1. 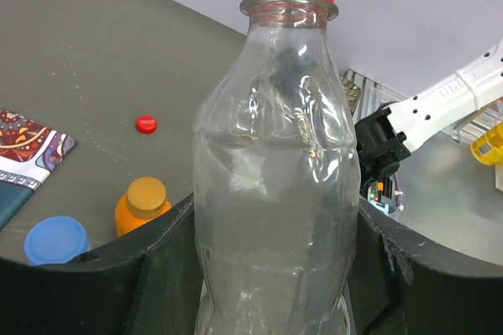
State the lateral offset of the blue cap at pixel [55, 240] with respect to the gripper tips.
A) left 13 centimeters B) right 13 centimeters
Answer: A) left 13 centimeters
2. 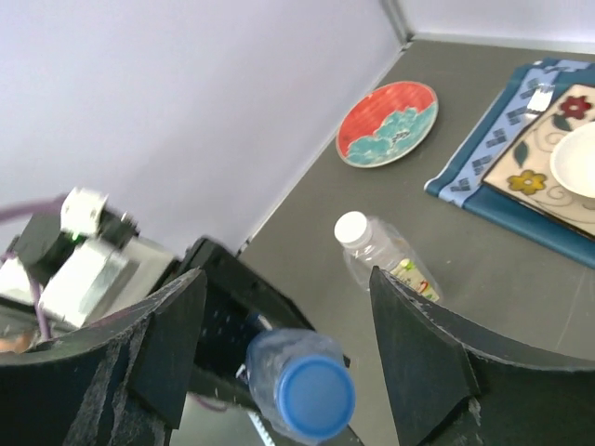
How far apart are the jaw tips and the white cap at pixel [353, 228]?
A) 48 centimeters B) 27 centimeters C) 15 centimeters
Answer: B) 27 centimeters
